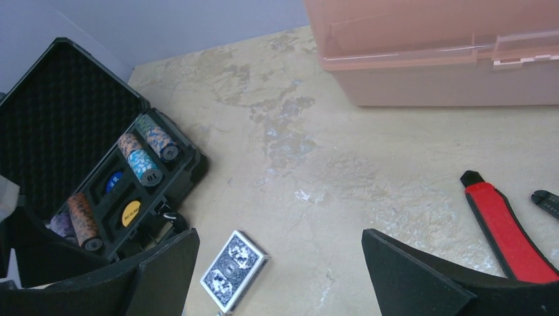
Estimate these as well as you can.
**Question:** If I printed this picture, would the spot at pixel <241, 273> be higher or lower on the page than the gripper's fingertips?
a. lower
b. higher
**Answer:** a.

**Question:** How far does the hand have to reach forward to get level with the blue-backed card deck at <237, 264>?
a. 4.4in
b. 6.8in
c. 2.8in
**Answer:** a.

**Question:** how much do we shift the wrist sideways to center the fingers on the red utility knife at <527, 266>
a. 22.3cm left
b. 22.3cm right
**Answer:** b.

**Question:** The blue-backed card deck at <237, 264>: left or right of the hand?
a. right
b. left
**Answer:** b.

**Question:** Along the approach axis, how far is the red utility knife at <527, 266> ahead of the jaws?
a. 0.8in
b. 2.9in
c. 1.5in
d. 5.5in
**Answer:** c.

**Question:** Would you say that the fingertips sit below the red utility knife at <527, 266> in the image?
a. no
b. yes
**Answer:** a.

